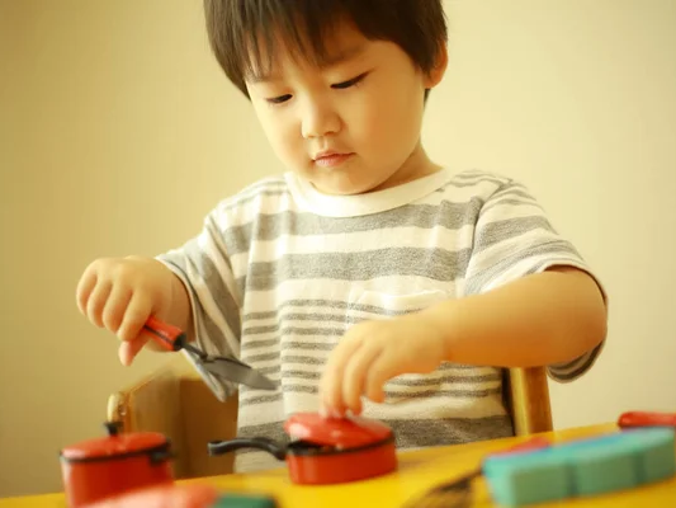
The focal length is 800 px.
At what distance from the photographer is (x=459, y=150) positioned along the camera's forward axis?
51.3 inches

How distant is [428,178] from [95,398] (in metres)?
0.71

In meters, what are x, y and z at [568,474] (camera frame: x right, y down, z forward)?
(0.10, 0.10, 0.36)

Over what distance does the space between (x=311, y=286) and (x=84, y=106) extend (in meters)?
0.64

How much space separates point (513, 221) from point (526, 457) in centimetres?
39

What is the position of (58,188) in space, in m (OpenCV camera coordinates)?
(-0.44, -0.10, 1.26)

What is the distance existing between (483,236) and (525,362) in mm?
174

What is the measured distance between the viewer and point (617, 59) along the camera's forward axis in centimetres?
125

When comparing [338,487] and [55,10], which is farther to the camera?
[55,10]

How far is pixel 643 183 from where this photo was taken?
126 cm

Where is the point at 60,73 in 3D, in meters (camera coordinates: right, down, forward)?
(-0.43, -0.28, 1.26)

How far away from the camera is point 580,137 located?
1270mm

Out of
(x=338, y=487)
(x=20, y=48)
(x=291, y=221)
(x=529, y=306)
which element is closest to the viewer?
(x=338, y=487)

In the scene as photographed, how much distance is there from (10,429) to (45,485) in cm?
10

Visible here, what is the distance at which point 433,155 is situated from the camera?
4.31 feet

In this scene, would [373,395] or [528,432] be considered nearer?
[373,395]

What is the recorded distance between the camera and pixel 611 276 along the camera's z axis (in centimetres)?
128

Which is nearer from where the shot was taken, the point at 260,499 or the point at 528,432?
the point at 260,499

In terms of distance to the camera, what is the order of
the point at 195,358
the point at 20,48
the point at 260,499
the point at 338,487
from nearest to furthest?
the point at 260,499, the point at 338,487, the point at 195,358, the point at 20,48

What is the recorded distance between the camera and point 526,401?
673mm

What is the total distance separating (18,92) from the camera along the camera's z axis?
1.25m

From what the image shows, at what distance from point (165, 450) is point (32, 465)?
0.88m

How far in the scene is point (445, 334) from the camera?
0.53 metres
